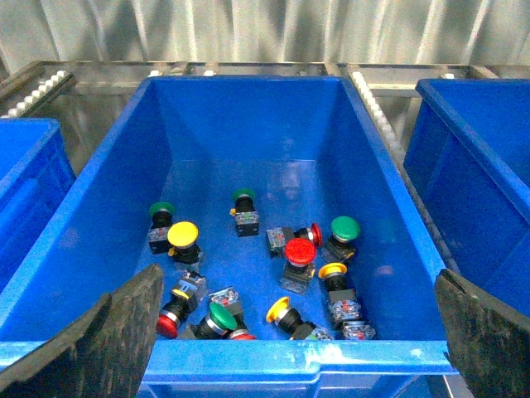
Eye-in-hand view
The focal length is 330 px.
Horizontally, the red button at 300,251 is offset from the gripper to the right.
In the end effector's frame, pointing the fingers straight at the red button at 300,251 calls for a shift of 0.036 meters right and 0.189 meters down.
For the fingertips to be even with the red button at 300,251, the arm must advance 0.253 meters.
